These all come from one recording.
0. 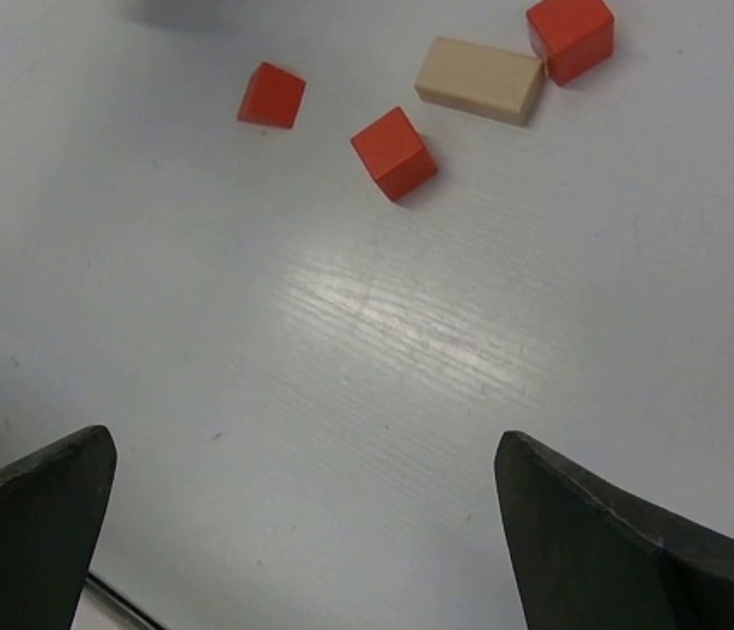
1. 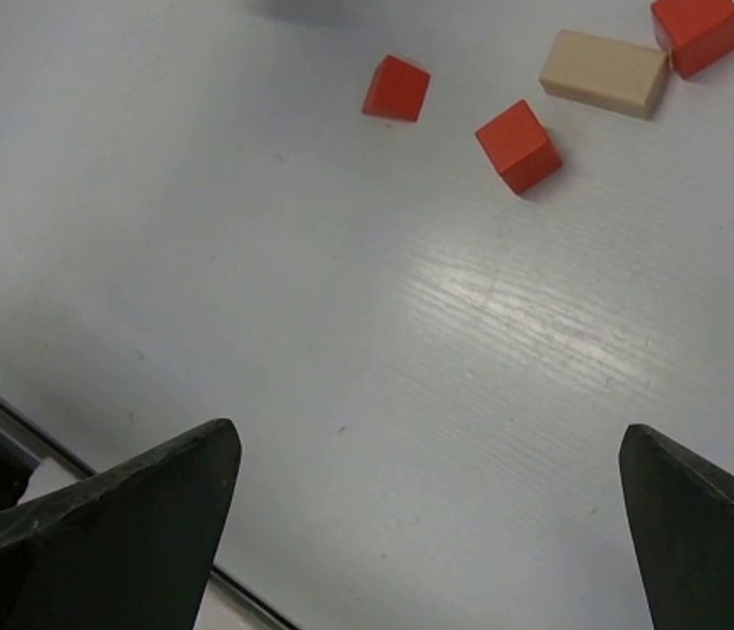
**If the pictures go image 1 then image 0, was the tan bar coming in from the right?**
yes

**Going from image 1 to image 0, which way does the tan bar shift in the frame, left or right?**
left

